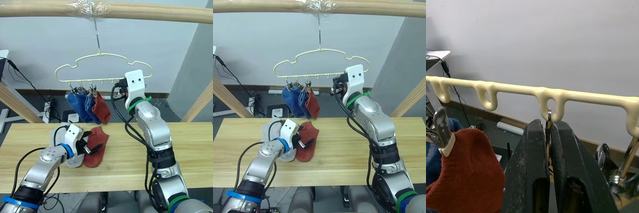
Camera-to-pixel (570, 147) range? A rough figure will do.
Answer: Around 71mm.
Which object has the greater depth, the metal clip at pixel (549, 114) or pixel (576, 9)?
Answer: I'd go with pixel (576, 9).
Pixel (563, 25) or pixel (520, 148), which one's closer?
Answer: Pixel (520, 148) is nearer the lens.
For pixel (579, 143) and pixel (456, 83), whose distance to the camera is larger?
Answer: My answer is pixel (456, 83).
